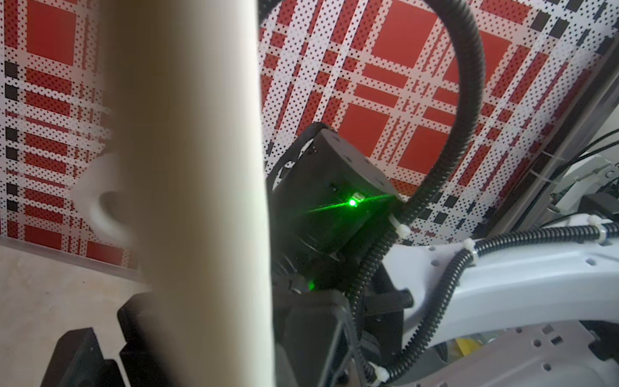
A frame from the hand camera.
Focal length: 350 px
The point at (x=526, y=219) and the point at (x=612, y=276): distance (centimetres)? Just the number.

40.1

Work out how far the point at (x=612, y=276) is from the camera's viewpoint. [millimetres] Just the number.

302

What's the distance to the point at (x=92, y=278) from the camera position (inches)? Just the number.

21.2

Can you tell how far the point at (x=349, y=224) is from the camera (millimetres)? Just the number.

206

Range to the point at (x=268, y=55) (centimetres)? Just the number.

49.1

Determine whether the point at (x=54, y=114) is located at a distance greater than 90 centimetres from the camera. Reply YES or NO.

NO

